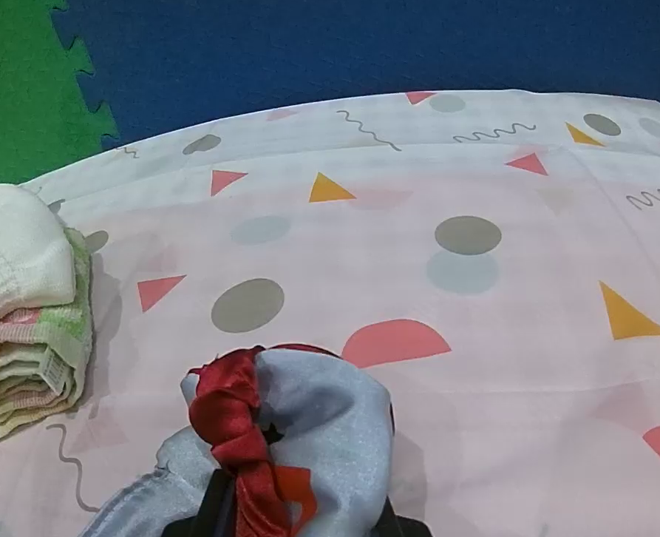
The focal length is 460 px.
As for pixel (316, 297) and pixel (221, 514), the farther away is pixel (316, 297).
When pixel (369, 191) and pixel (413, 431) are compared by distance to the camera, the closer is pixel (413, 431).
The Euclidean distance from pixel (413, 431) to pixel (221, 514) measures 6.6 cm.
